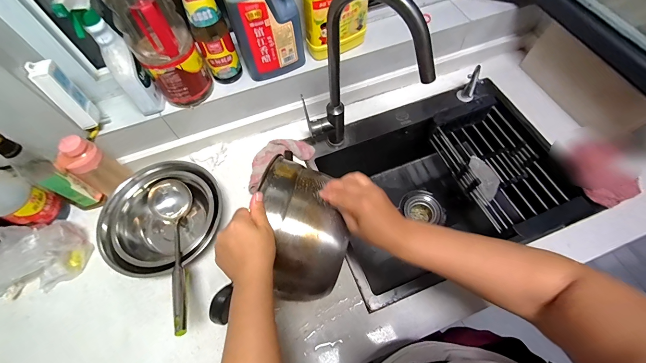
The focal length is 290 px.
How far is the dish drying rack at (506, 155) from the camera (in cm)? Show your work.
Endpoints: (451, 108), (558, 229)
Physical size ≈ 42.4 cm
Size in pixels = √((558 − 451)² + (229 − 108)²) = 162 px
Distance = focal length × physical size ÷ size in pixels = 290 × 42.4 ÷ 162 = 75.9 cm
